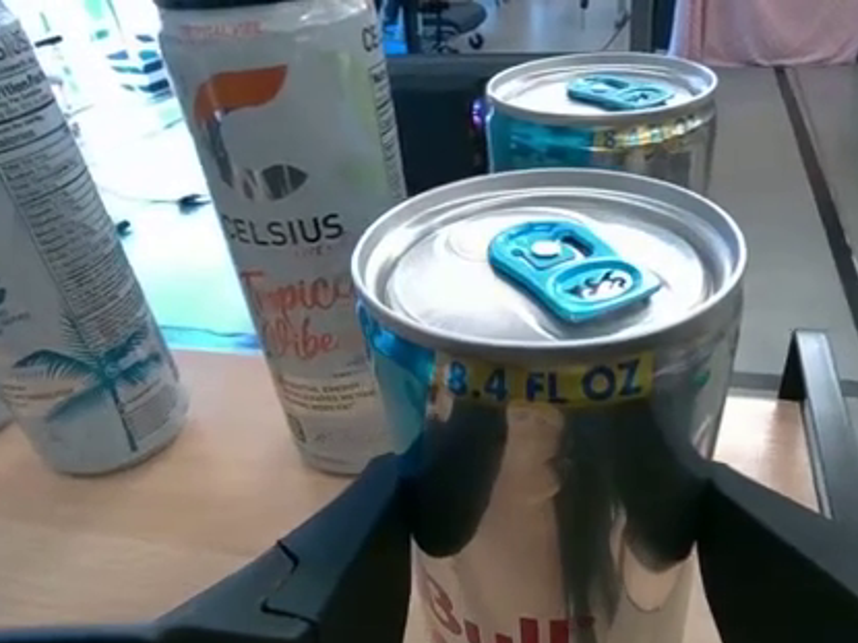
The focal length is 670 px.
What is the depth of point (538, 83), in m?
0.16
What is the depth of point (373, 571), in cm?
7.6
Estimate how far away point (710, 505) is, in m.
0.10
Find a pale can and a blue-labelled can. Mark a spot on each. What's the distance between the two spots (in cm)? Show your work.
Pale can: pixel (276, 63), depth ~ 15.8 cm
Blue-labelled can: pixel (610, 110), depth ~ 14.6 cm
Offset across the image ~ 7.9 cm
Depth offset = 15.8 - 14.6 = 1.2 cm
Straight-line distance = sqrt(offset across the image**2 + depth offset**2) = sqrt(7.9**2 + 1.2**2) = 8.0 cm
